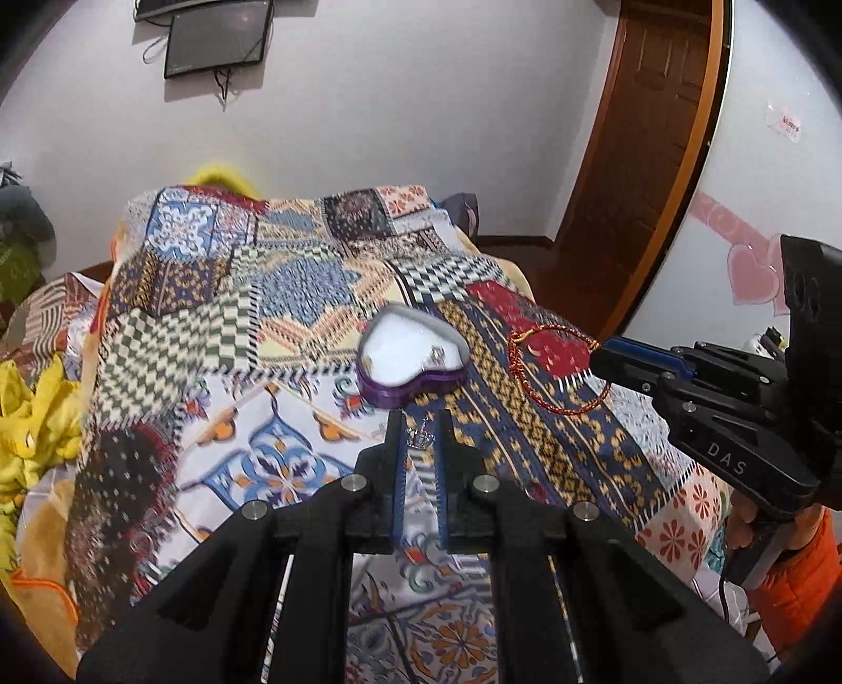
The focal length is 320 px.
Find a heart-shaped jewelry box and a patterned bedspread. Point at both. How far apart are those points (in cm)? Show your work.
Heart-shaped jewelry box: pixel (410, 352), depth ≈ 29.0 cm
Patterned bedspread: pixel (235, 307), depth ≈ 30.2 cm
Offset in the image plane ≈ 19.3 cm
Depth offset = 30.2 - 29.0 = 1.2 cm
Total distance = √(offset in the image plane² + depth offset²) = √(19.3² + 1.2²) = 19.3 cm
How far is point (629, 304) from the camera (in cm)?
107.5
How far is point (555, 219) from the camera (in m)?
2.048
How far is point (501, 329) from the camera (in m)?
0.356
